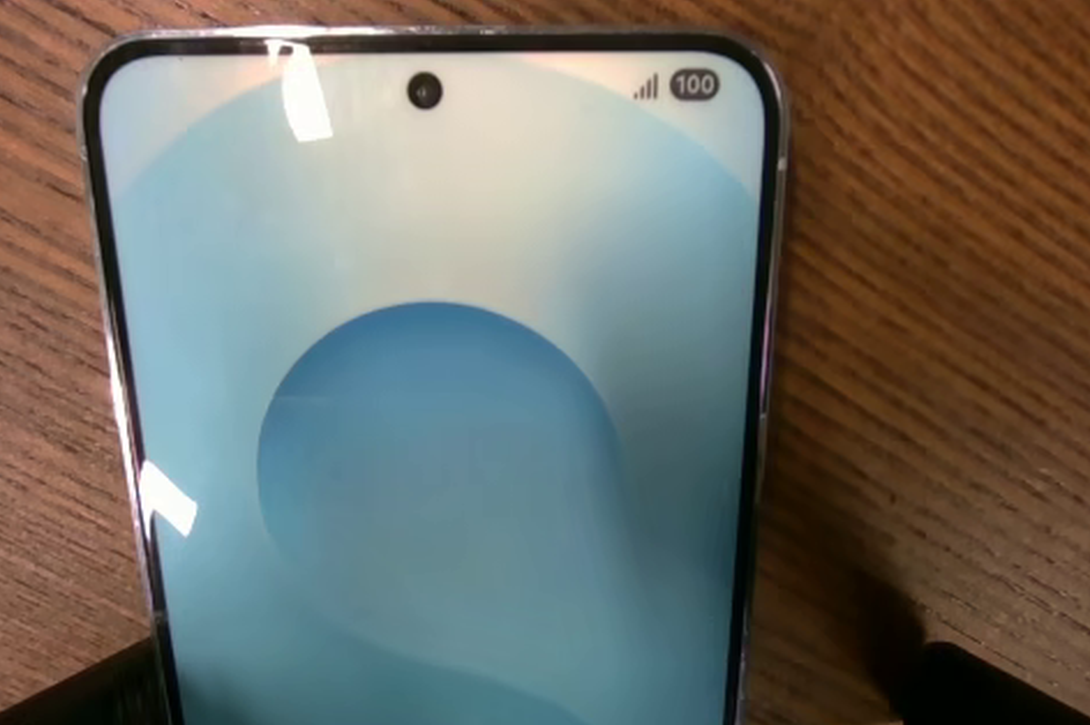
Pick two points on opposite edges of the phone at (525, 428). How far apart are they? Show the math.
Actual size ≈ 7.5 cm
Endpoints: (121, 428), (763, 428)
Apparent size = 763 - 121 = 642 px
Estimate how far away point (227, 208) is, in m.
0.08
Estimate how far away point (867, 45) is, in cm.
8.0
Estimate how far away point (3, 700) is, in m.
0.10
